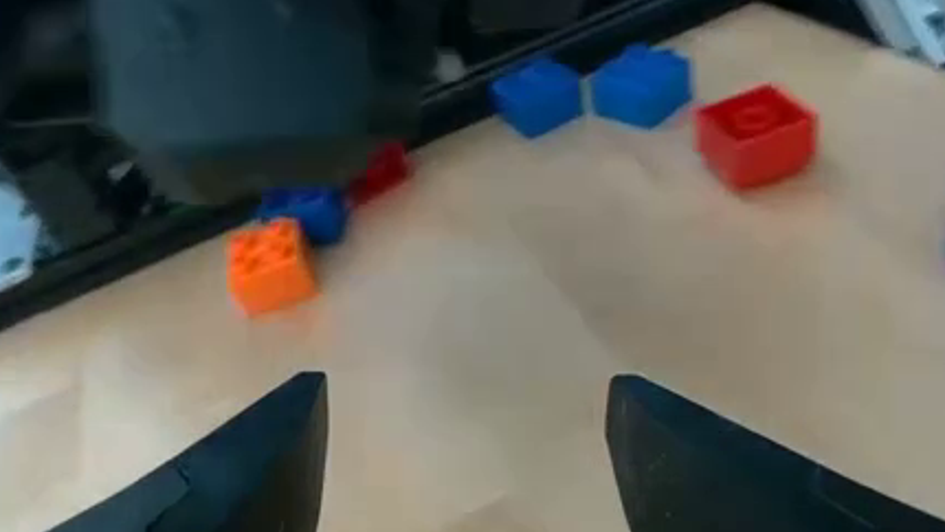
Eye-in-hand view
Operator: If the image were mirrored left-to-right, which side would the red cube at pixel (757, 130) be on relative to the small blue block at pixel (537, 93), left or right? Answer in JSON.
Robot: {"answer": "left"}
Operator: Counting the red cube at pixel (757, 130) and the small blue block at pixel (537, 93), how many lie further left in the image than the small blue block at pixel (537, 93): one or none? Answer in JSON.
Robot: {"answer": "none"}
